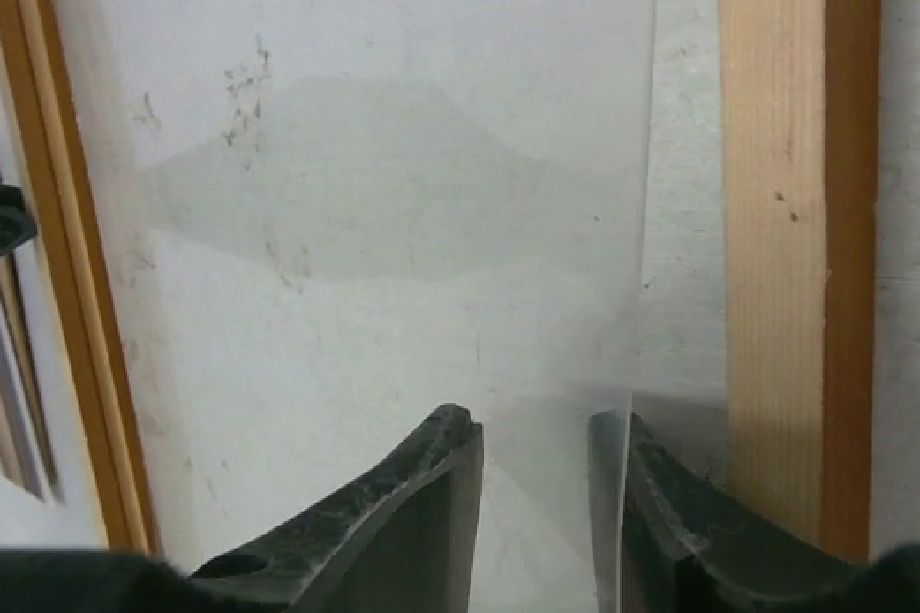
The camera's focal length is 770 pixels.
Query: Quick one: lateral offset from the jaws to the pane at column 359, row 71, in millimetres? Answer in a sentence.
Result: Laterally, the pane at column 359, row 71 lies away from the gripper tips by 43 mm left.
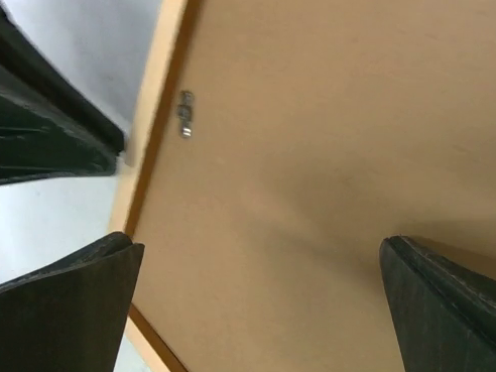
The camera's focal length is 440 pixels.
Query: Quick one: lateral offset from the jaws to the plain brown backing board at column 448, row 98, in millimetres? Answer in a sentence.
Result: Laterally, the plain brown backing board at column 448, row 98 lies away from the gripper tips by 59 mm right.
